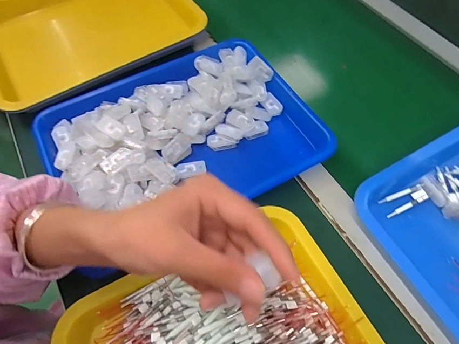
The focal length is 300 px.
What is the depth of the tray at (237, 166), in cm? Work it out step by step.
Endpoints: (50, 174), (288, 85)
Physical size: about 33.2 cm
Apparent size = sqrt((288 - 50)^2 + (174 - 85)^2) = 254 px
Depth = focal length * physical size / apparent size = 300 * 33.2 / 254 = 39.2 cm
